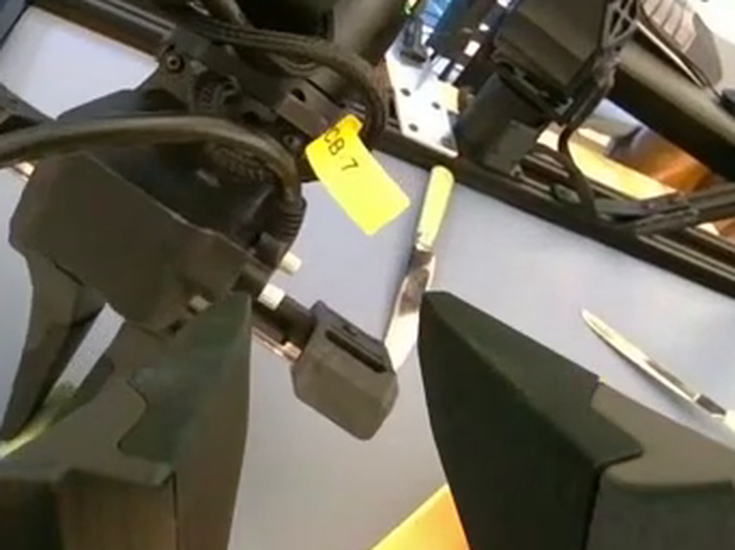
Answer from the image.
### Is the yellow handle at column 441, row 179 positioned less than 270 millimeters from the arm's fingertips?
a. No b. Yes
a.

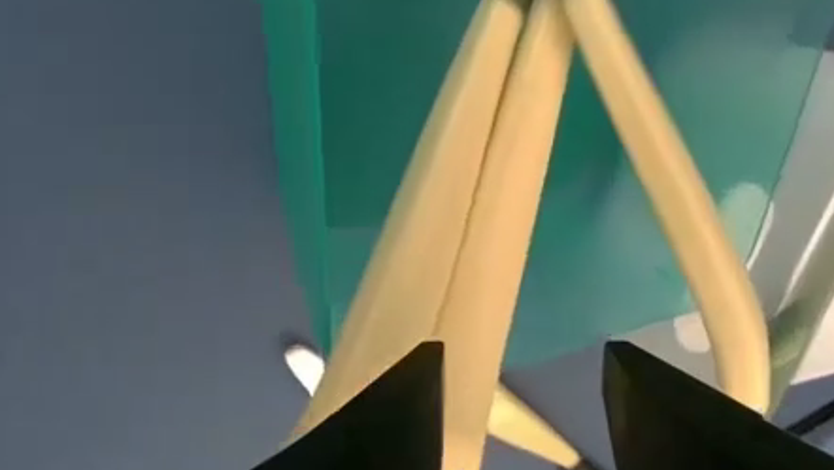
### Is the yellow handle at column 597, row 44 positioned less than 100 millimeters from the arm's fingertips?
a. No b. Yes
b.

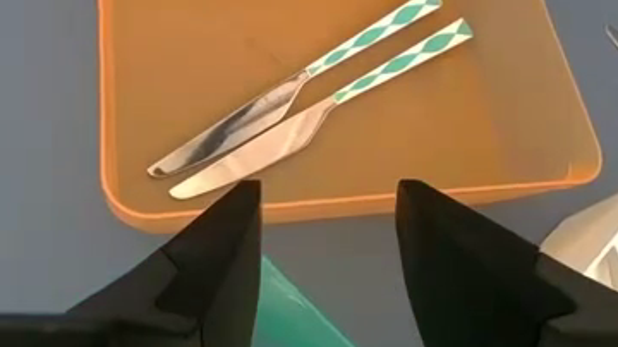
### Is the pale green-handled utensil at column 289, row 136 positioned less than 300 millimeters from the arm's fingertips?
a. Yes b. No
a.

